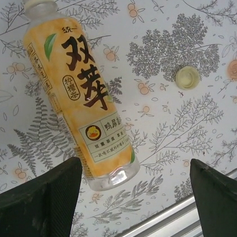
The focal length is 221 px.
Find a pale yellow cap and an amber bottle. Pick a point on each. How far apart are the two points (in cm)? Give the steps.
Pale yellow cap: pixel (187, 78), depth ≈ 29.8 cm
Amber bottle: pixel (81, 95), depth ≈ 20.9 cm
Offset across the image ≈ 12.9 cm
Depth offset = 29.8 - 20.9 = 8.9 cm
Straight-line distance = √(offset across the image² + depth offset²) = √(12.9² + 8.9²) = 15.7 cm
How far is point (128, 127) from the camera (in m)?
0.286
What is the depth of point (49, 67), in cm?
20.4
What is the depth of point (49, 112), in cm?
26.2
